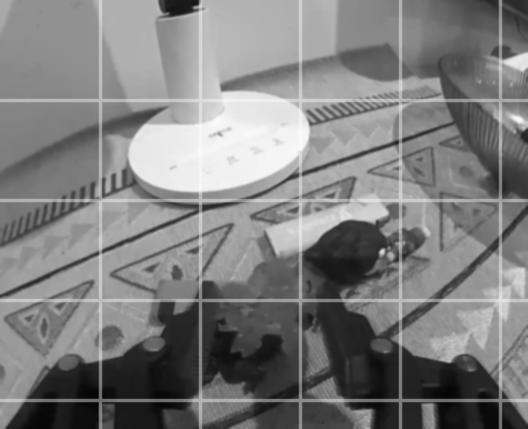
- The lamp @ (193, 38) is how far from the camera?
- 0.198 m
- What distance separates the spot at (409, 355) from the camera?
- 0.070 m
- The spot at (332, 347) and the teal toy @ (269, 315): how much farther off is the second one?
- 0.036 m
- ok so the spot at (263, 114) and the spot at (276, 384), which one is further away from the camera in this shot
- the spot at (263, 114)
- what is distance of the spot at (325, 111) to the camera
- 0.288 m
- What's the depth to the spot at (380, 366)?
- 0.069 m
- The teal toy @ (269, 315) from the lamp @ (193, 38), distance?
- 0.206 m
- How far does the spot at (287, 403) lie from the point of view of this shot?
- 0.114 m
